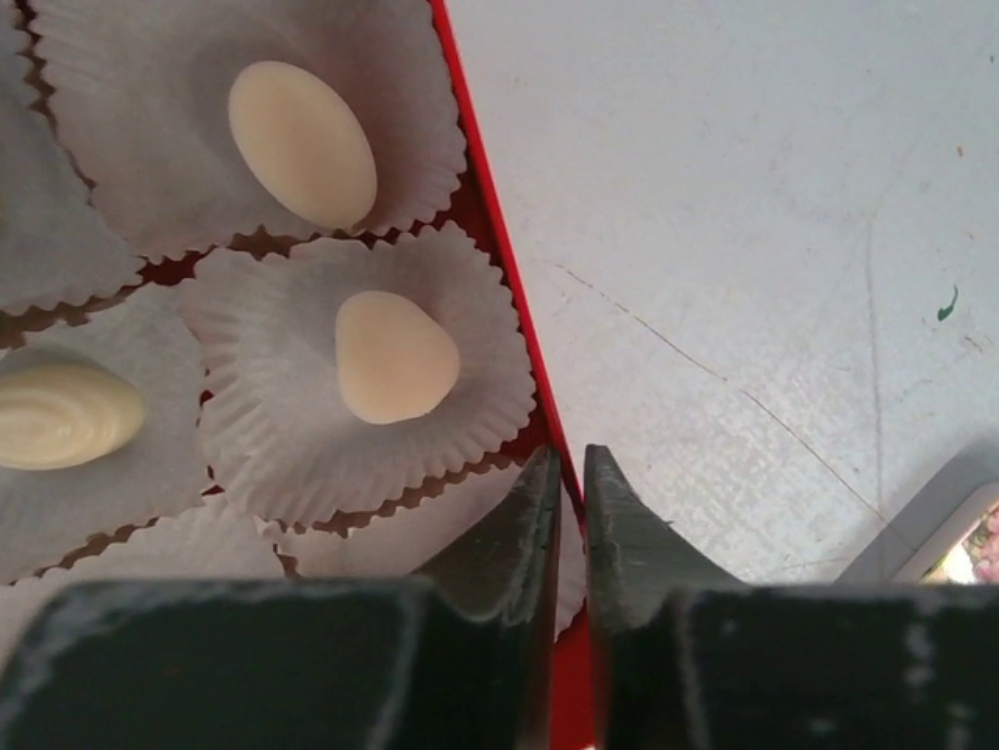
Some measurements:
Seen from the camera, the paper cup near x=305, y=461 lies at a depth of 0.180m.
The span of the paper cup near x=305, y=461 from edge to edge is 0.082m.
